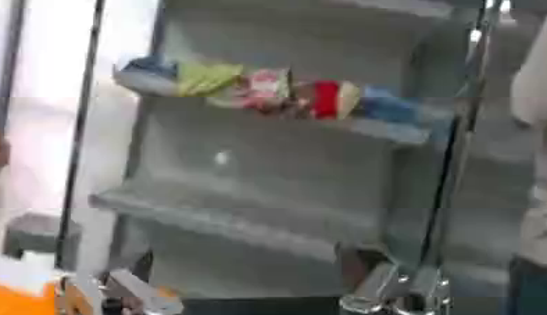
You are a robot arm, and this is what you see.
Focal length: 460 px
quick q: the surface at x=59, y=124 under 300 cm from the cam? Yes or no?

Yes.

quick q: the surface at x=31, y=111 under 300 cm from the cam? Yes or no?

Yes.

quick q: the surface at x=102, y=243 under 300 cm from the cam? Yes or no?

Yes.

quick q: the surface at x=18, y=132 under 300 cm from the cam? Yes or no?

Yes.

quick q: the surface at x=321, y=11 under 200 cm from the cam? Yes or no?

Yes.

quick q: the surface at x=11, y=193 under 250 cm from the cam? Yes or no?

Yes.

